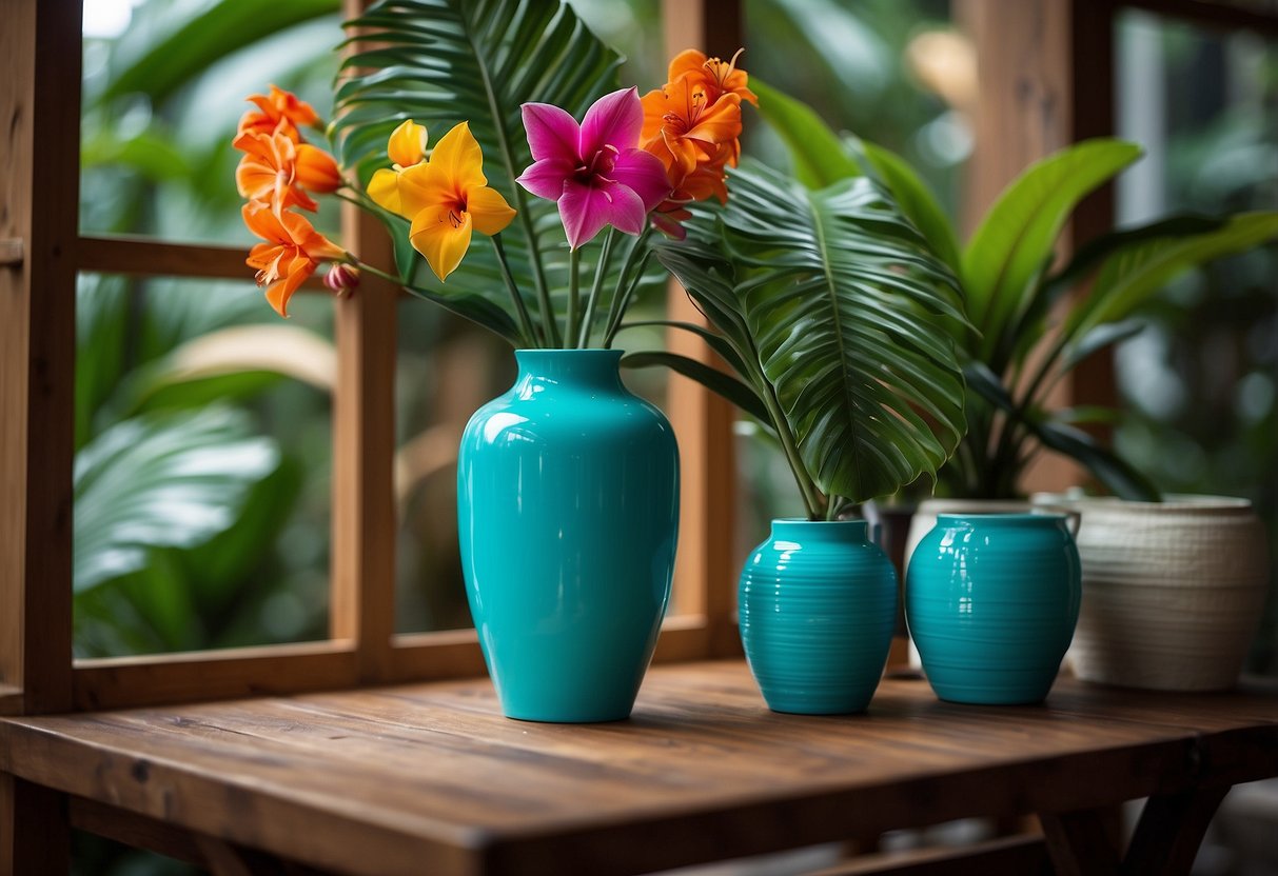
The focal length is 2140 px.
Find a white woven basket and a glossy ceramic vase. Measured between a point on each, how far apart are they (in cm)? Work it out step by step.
White woven basket: pixel (1168, 590), depth ≈ 195.3 cm
Glossy ceramic vase: pixel (568, 534), depth ≈ 175.2 cm
Offset in the image plane ≈ 54.5 cm
Depth offset = 195.3 − 175.2 = 20.1 cm
Distance = √(offset in the image plane² + depth offset²) = √(54.5² + 20.1²) = 58.1 cm
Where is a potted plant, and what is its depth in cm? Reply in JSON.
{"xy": [822, 402], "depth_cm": 175.7}
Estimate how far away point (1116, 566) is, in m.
1.981
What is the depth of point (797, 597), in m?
1.806
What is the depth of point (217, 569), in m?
2.854
